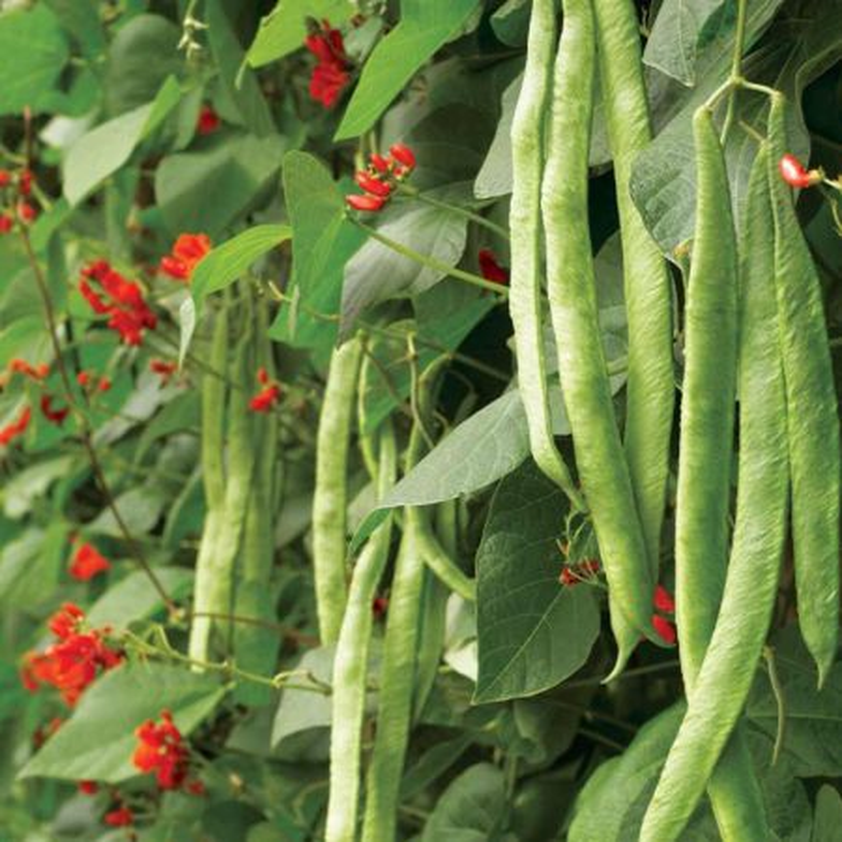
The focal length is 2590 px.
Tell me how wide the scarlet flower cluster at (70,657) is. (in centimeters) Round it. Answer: 5 centimeters
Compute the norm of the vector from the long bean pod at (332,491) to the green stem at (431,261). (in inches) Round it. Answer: 7 inches
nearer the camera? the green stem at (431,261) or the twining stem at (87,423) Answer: The green stem
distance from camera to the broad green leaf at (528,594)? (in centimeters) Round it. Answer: 125 centimeters
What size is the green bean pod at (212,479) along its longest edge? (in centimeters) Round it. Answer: 22 centimeters
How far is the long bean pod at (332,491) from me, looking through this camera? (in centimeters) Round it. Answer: 142 centimeters
